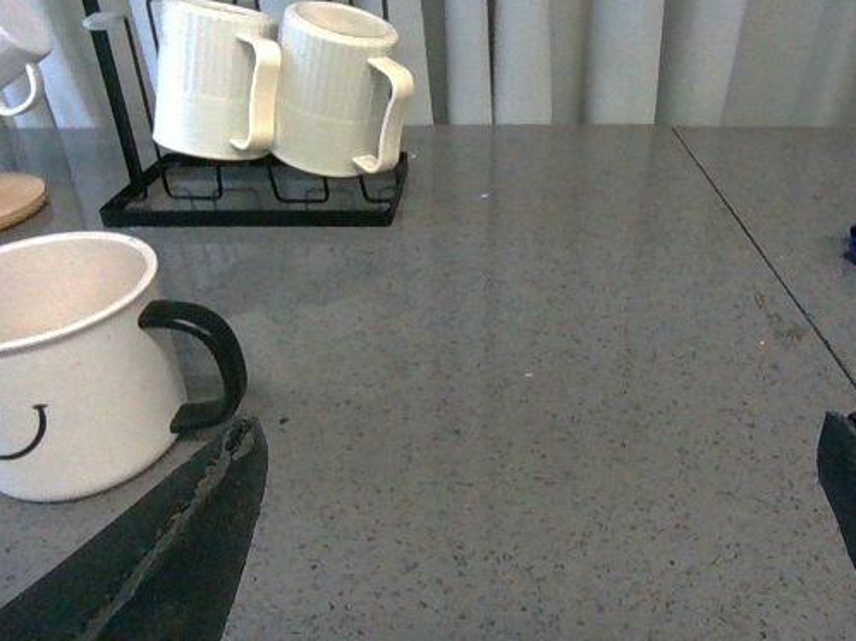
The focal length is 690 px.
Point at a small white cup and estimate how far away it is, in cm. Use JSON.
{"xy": [219, 59], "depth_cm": 45.2}
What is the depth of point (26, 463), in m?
0.271
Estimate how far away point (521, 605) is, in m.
0.247
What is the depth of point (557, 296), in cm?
43.3
